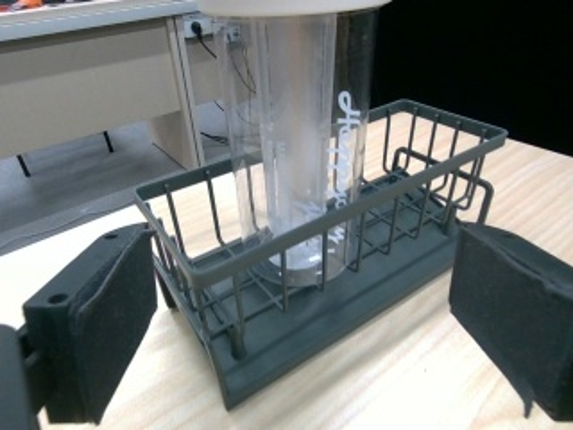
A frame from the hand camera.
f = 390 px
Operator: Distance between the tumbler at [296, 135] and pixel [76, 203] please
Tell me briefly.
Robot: Around 1.775 metres.
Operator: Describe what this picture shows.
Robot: A clear cup with white lettering stands in a dark wire rack on a light wood-grain table, with a robot gripper's dark fingers on either side and a desk in the background.
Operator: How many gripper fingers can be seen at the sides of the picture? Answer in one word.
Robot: Two
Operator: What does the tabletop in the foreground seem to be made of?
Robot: Light wood or wood-look laminate
